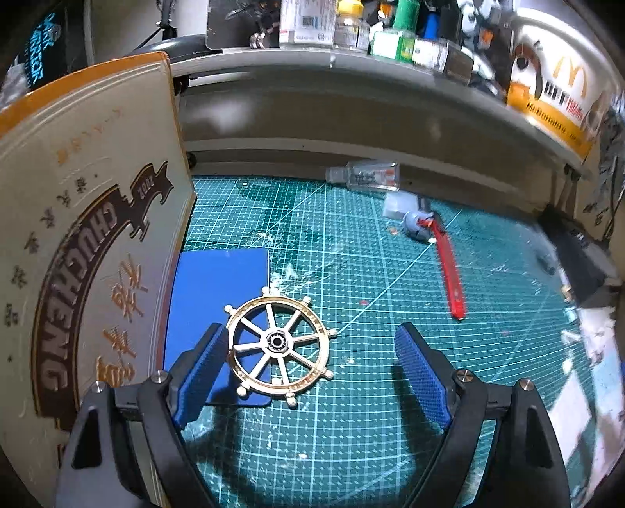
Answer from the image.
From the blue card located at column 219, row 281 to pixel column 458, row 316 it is 18.1 cm.
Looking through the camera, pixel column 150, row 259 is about 12.4 cm away.
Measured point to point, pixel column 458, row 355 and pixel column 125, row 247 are 21.9 cm apart.
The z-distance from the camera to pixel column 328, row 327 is 15.3 cm.
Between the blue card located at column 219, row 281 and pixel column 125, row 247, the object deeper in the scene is the blue card located at column 219, row 281.
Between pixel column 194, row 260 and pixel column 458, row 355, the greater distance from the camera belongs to pixel column 194, row 260.
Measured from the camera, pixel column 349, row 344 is 14.7 cm away.
